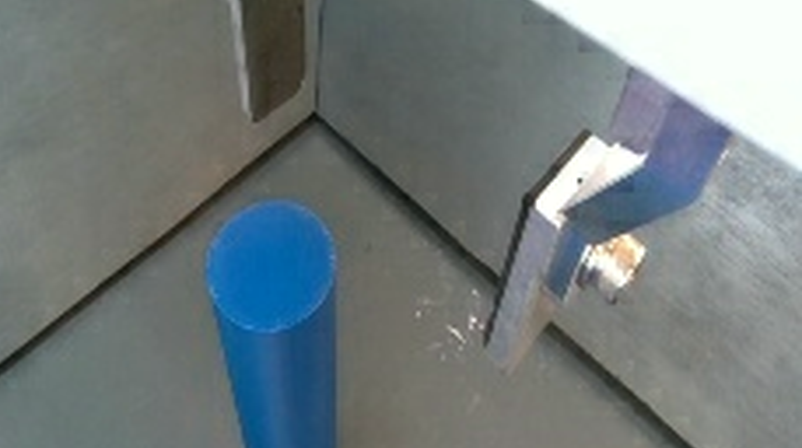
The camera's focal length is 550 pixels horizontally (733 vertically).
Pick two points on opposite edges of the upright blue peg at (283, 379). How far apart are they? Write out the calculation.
Actual span: about 3.6 cm
Edge pixels: (232, 379), (334, 379)
Span in pixels = 334 - 232 = 102 px
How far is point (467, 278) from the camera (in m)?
0.364
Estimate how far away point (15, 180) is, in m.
0.322
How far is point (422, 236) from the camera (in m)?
0.381
